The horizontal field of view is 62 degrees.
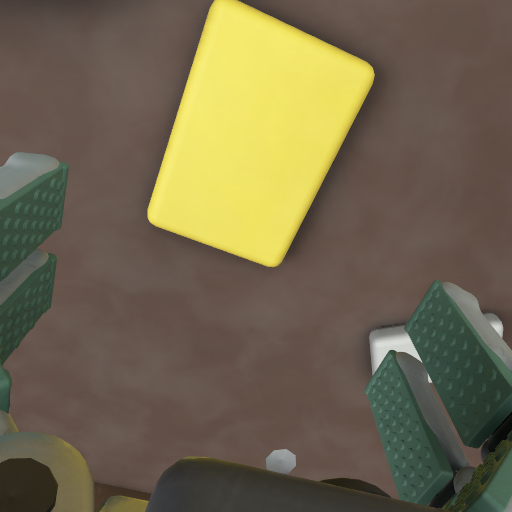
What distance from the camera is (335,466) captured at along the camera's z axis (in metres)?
0.389

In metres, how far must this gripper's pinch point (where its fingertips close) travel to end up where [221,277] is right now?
0.156

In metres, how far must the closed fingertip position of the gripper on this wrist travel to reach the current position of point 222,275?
0.156

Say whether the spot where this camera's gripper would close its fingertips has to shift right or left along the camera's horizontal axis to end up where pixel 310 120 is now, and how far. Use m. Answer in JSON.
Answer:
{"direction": "right", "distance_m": 0.034}

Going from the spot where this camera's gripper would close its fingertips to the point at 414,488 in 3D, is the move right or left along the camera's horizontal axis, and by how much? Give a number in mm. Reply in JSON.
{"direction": "right", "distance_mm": 48}

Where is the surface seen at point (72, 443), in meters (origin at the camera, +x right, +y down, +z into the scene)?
(-0.163, 0.167, 0.377)

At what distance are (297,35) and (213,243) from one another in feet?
0.401

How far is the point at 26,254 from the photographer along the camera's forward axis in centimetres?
10.5

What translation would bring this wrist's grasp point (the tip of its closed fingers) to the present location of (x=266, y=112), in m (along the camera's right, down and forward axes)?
(0.011, -0.087, 0.086)

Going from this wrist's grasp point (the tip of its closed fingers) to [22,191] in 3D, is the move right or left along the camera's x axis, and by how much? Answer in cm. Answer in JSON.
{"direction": "left", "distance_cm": 4.7}

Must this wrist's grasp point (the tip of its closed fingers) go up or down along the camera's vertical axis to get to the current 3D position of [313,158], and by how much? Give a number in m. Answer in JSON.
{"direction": "up", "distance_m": 0.065}

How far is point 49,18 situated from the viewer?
0.216 m

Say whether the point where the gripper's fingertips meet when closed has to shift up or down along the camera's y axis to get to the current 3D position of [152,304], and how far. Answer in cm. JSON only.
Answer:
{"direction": "down", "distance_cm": 2.3}

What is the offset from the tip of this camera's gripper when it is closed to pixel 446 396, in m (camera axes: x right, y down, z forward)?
(0.056, 0.026, -0.023)

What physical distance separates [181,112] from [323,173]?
8.4 centimetres

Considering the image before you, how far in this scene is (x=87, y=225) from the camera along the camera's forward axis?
27.3cm

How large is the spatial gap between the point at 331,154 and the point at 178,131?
0.084 meters

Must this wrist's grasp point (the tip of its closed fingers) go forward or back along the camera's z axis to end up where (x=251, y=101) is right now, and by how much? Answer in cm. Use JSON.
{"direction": "forward", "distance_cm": 8.3}

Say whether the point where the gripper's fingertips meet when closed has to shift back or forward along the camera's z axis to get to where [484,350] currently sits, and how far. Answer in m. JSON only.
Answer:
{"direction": "back", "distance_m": 0.031}

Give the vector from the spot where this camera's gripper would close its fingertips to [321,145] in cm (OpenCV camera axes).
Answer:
(4.1, -7.1, 9.4)
